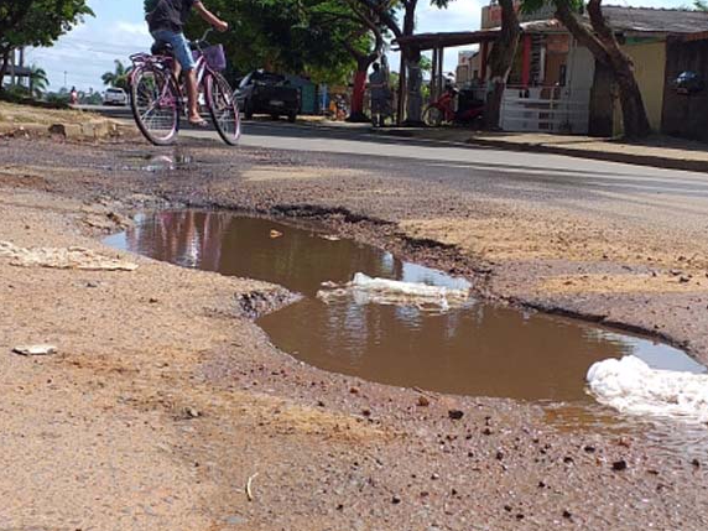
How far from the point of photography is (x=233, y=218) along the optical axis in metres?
7.14

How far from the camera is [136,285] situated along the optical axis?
4534mm

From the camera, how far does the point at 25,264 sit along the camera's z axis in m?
4.76

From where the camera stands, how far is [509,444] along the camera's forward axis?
285 cm

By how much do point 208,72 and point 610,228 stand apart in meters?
5.79

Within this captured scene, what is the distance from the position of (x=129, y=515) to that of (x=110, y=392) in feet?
2.81

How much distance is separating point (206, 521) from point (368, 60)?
133ft

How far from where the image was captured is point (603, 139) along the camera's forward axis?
24.4m

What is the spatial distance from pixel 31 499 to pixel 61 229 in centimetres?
362

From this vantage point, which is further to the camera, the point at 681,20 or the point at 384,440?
the point at 681,20

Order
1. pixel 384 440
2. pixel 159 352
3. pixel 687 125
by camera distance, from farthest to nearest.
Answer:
1. pixel 687 125
2. pixel 159 352
3. pixel 384 440

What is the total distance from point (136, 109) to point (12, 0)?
2913cm

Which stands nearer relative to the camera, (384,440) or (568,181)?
(384,440)

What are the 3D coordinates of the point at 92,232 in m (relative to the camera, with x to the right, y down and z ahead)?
(-1.35, -0.17, 5.95)

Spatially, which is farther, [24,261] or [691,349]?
[24,261]

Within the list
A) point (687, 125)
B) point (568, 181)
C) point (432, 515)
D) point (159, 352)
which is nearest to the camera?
point (432, 515)

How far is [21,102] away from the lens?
1009 inches

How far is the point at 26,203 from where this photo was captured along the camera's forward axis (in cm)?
672

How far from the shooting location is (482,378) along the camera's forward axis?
11.9ft

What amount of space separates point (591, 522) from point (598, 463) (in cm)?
40

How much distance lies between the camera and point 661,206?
869 cm

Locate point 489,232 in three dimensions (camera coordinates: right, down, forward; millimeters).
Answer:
(789, -195, 6550)

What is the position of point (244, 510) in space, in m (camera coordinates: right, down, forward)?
(-0.22, 0.50, 2.34)
